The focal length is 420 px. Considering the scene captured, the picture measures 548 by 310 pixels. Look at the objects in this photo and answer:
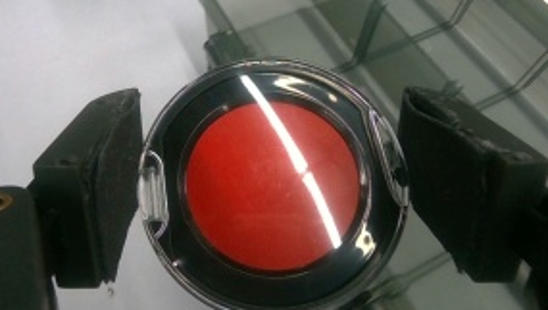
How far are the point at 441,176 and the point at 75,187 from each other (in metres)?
0.069

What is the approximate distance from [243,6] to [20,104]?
0.119 meters

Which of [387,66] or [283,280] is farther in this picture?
[387,66]

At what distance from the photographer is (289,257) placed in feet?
0.266

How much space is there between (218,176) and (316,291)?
0.094 ft

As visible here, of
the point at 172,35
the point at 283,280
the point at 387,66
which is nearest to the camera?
the point at 283,280

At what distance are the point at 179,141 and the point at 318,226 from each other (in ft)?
0.107

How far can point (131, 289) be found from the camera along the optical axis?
157mm

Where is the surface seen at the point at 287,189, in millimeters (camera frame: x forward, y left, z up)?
(85, -2, -7)

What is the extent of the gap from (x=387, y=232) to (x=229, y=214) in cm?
3.1

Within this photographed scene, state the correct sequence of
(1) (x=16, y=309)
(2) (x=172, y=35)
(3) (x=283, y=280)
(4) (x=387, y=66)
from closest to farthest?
(1) (x=16, y=309)
(3) (x=283, y=280)
(4) (x=387, y=66)
(2) (x=172, y=35)

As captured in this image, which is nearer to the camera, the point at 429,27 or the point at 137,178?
the point at 137,178

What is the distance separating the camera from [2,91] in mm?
193

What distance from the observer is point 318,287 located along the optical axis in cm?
8.0

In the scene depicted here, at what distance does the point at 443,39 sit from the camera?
227 mm

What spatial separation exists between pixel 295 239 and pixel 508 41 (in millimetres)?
184

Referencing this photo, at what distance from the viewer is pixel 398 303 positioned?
0.419 feet

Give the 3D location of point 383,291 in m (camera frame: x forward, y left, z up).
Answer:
(0.132, -0.033, -0.041)

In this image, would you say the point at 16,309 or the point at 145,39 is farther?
the point at 145,39

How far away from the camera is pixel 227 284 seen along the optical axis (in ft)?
0.265

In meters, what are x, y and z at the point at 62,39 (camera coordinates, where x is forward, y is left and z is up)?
(0.210, 0.112, 0.061)

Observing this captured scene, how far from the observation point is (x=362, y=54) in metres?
0.206

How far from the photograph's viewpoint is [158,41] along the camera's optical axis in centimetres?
21.4
